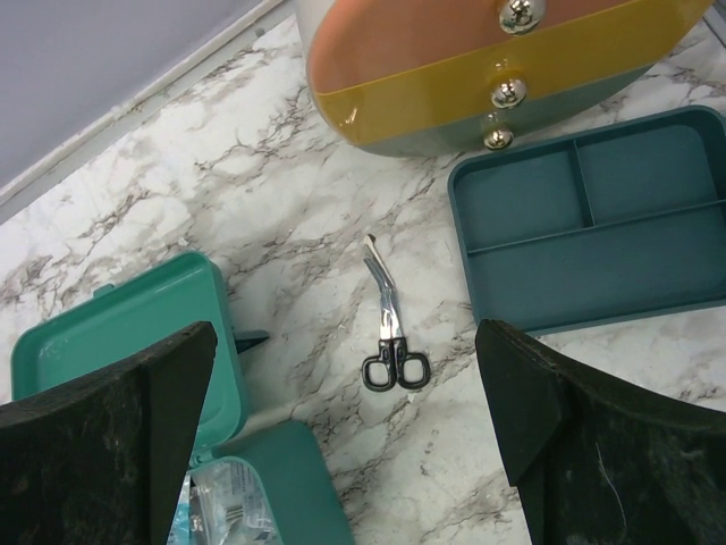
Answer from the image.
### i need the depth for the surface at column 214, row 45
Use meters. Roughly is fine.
0.48 meters or so.

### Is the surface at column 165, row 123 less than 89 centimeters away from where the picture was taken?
yes

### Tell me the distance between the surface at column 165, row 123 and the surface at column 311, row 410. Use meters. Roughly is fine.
Roughly 0.34 meters in a straight line.

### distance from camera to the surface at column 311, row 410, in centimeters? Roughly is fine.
43 centimeters, roughly.

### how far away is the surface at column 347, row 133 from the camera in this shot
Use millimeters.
The surface at column 347, row 133 sits about 309 millimeters away.

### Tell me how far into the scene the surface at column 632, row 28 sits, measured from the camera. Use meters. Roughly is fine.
Estimated at 0.24 meters.

